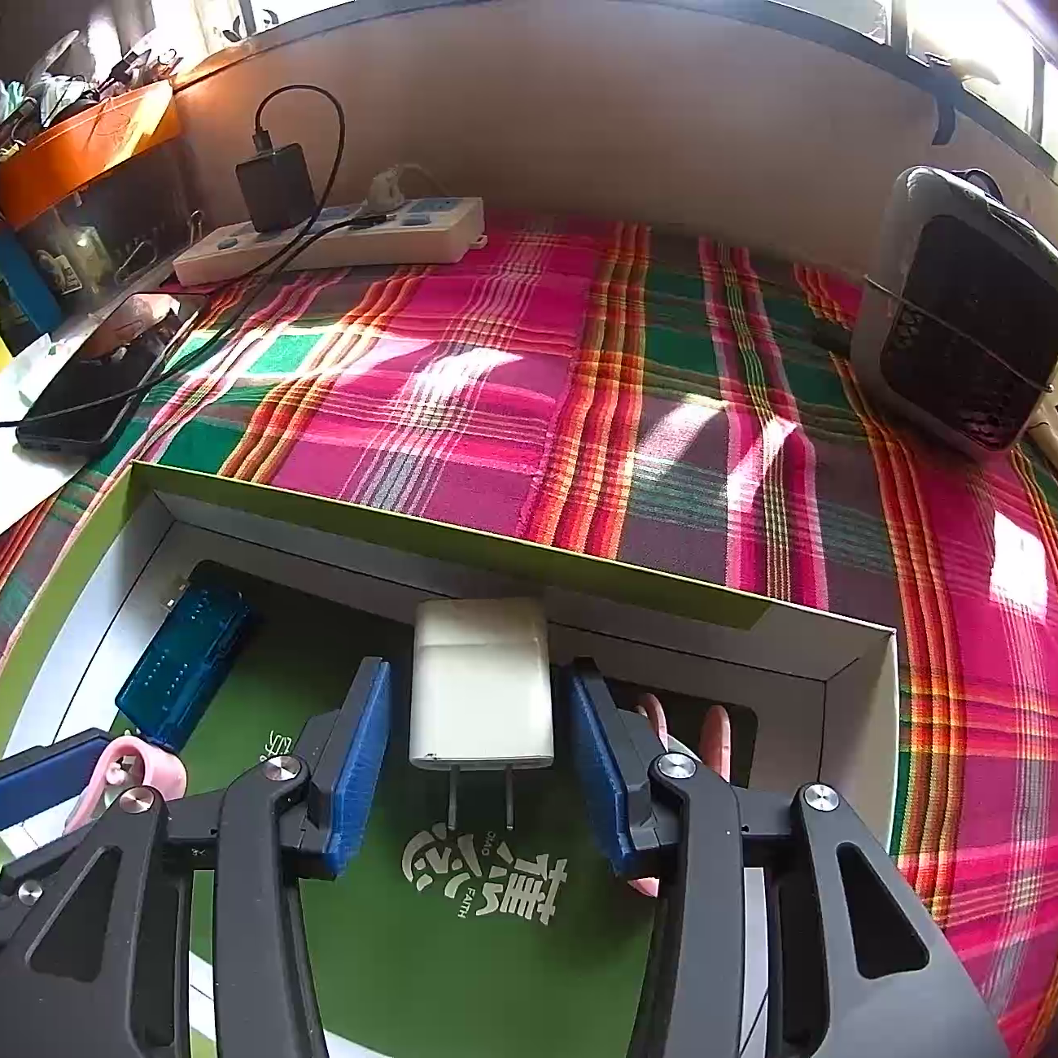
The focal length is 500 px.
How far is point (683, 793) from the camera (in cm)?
7.0
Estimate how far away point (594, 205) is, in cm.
32.4
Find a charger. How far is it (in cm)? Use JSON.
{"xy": [483, 696], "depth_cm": 10.9}
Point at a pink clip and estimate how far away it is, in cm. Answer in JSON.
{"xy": [130, 762], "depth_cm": 10.7}
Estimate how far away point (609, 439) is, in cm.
18.1
